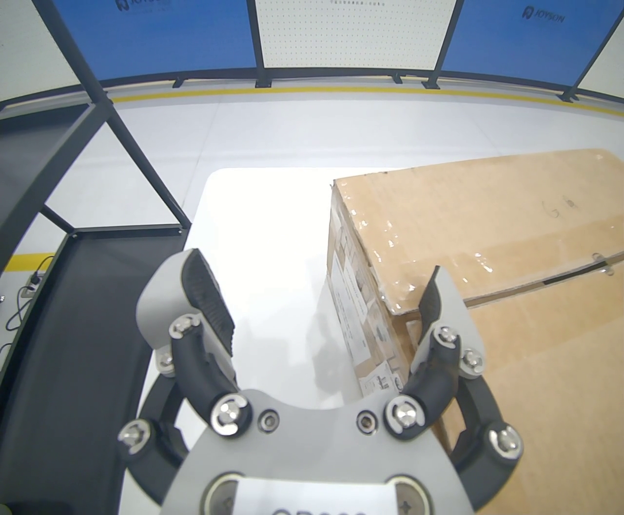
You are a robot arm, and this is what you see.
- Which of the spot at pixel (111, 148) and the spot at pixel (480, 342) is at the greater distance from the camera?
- The spot at pixel (111, 148), I'd say.
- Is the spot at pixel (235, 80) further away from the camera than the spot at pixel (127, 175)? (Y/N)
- Y
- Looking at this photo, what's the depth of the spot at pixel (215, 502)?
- Roughly 0.05 metres from the viewpoint.
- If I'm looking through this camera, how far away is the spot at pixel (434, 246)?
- About 0.15 metres from the camera.
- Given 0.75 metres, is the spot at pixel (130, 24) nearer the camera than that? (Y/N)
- N
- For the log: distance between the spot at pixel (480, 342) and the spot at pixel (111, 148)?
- 2.12 metres or so.
